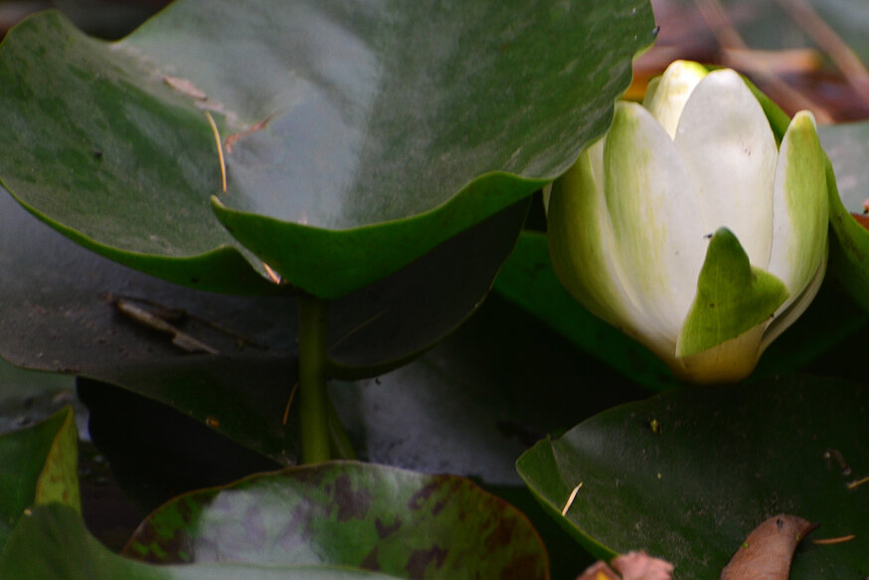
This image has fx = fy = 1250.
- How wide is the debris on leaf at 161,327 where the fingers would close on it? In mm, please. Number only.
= 4
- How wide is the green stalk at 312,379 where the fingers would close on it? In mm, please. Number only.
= 6
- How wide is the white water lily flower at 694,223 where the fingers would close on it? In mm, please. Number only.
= 57
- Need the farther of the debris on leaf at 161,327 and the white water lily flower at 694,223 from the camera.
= debris on leaf
